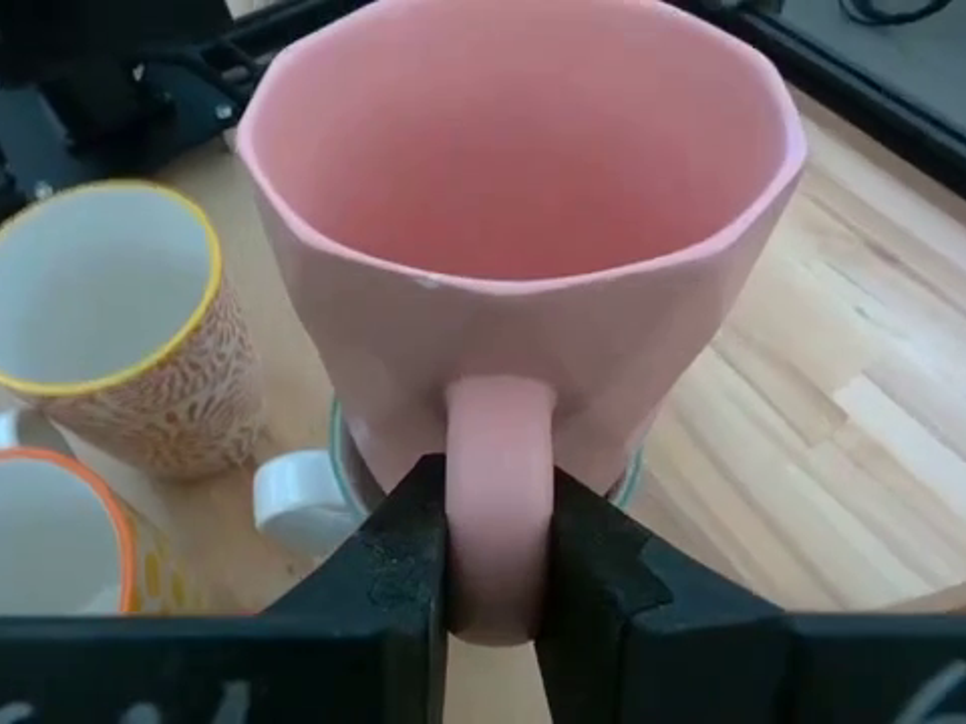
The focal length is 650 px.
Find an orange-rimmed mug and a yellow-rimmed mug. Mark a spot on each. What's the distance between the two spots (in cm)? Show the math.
Orange-rimmed mug: pixel (9, 535), depth ≈ 17.7 cm
Yellow-rimmed mug: pixel (101, 330), depth ≈ 20.8 cm
Offset across the image ≈ 5.9 cm
Depth offset = 20.8 − 17.7 = 3.1 cm
Straight-line distance = √(offset across the image² + depth offset²) = √(5.9² + 3.1²) = 6.7 cm
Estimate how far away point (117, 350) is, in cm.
20.6
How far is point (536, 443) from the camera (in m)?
0.085
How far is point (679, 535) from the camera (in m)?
0.264
